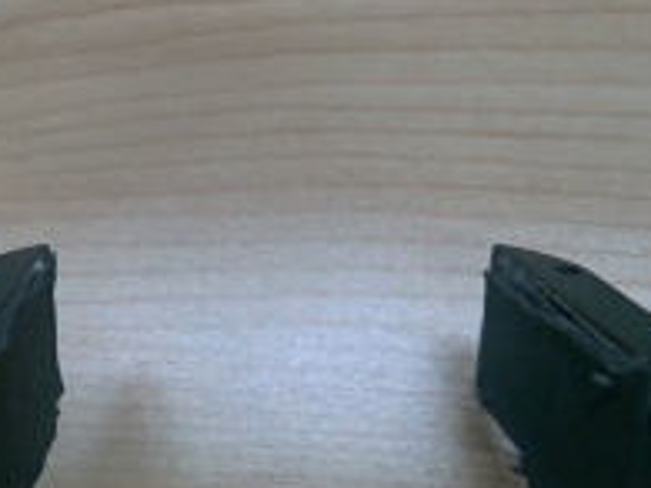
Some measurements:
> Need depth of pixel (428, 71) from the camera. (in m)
approx. 0.149 metres
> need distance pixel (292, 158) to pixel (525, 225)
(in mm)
approx. 44 millimetres
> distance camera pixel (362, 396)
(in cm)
approx. 12.2 centimetres
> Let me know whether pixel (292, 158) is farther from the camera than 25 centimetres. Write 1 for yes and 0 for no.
0
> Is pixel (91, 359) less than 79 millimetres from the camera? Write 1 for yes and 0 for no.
0
